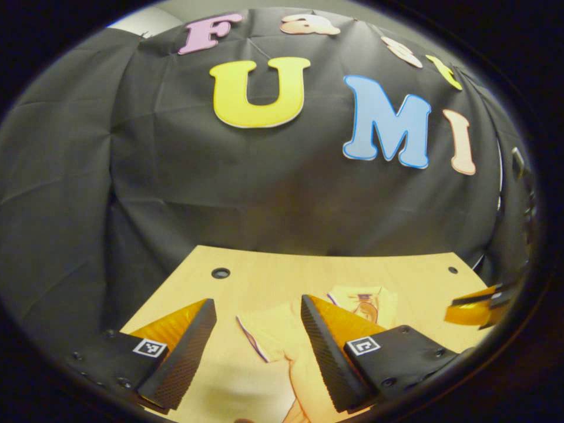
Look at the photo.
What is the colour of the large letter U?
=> The large letter U is yellow.
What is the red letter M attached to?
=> The M is blue; a black curtain.
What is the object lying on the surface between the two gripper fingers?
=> A yellow shirt.
Determine the distance from the shirt at pixel column 275, row 335 to the table at pixel column 292, row 269.
=> That's roughly 28.2 centimetres.
